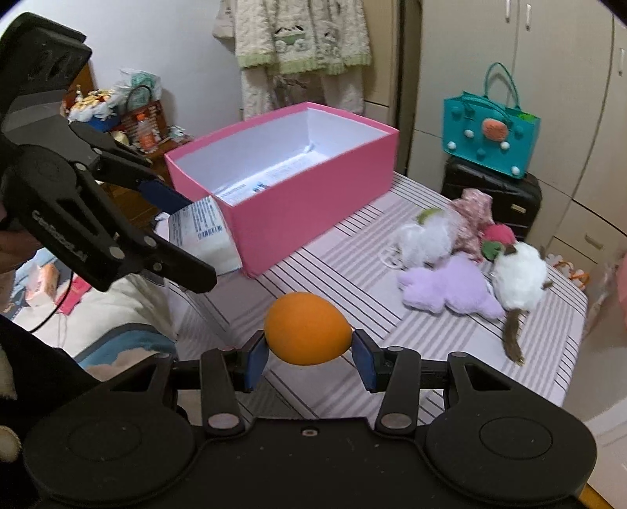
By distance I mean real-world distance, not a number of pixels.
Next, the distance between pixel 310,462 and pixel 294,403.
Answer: 20.7cm
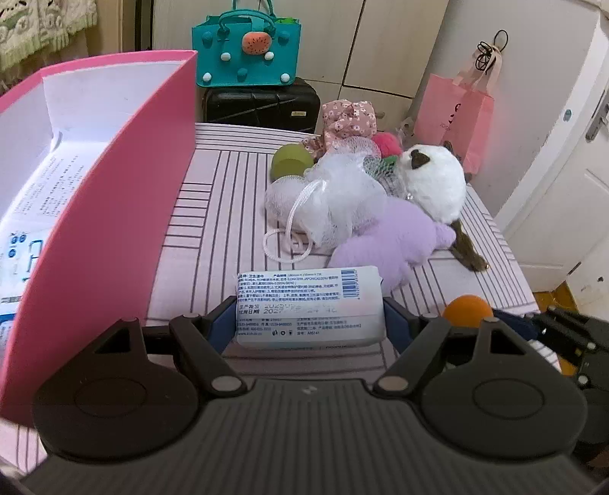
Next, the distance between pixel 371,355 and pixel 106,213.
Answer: 16.9cm
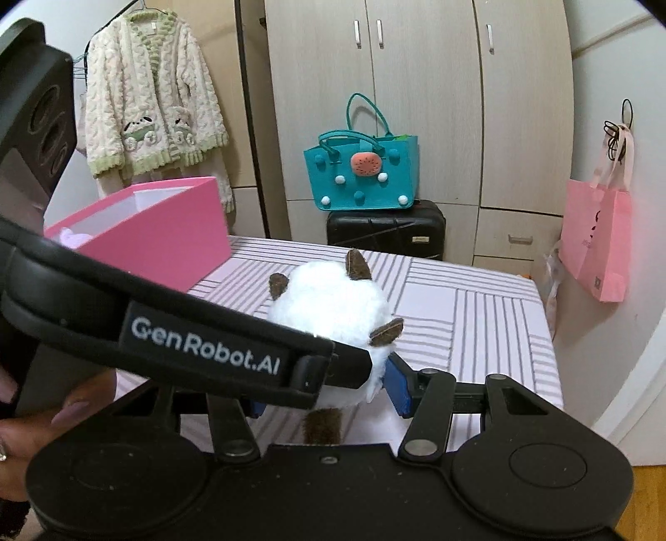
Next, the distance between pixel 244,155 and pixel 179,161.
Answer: 29.2cm
